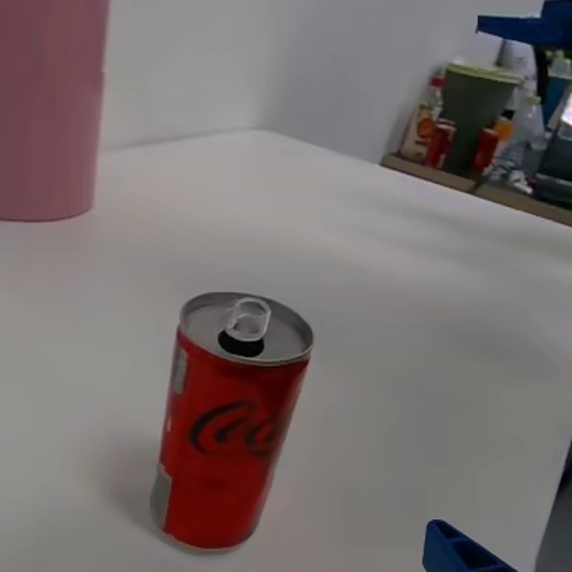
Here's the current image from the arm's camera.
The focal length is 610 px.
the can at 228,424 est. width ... 4.8 centimeters
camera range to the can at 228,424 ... 22.6 centimeters
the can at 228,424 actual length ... 11.0 centimeters
